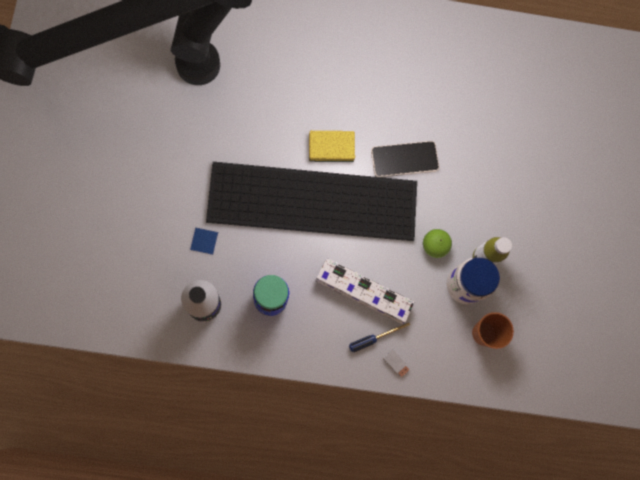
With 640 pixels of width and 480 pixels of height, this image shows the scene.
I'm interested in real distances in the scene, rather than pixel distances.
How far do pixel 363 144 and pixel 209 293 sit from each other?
48.1 cm

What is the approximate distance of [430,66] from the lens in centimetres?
163.3

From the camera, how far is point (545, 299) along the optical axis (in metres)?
1.54

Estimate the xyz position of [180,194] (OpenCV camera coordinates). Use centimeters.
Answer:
(-29.0, -9.5, 153.2)

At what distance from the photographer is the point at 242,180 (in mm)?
1534

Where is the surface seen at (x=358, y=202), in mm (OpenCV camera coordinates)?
(81, -79, 1542)

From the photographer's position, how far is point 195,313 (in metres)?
1.36

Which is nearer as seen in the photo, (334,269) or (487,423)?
(334,269)

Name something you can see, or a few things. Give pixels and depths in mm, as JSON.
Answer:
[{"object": "screwdriver", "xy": [371, 339], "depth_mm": 1481}, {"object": "cup", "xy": [493, 331], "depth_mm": 1518}]

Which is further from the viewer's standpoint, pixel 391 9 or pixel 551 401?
pixel 391 9

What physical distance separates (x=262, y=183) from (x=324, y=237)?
0.561 ft

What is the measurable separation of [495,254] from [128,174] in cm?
76.5

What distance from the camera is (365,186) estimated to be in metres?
1.55

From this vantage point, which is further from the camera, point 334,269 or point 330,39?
point 330,39

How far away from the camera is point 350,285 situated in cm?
148.0

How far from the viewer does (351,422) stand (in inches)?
83.38

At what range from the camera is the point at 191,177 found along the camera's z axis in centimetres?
154.1

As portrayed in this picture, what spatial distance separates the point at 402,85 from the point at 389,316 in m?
0.51
